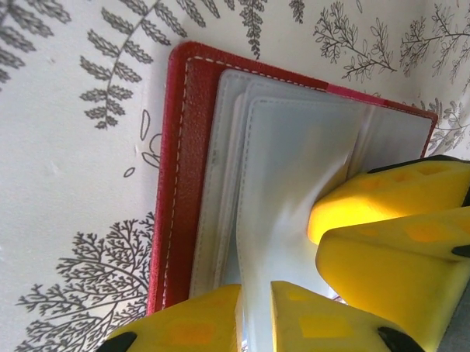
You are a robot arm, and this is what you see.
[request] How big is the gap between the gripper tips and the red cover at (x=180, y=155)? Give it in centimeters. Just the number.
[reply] 5.0
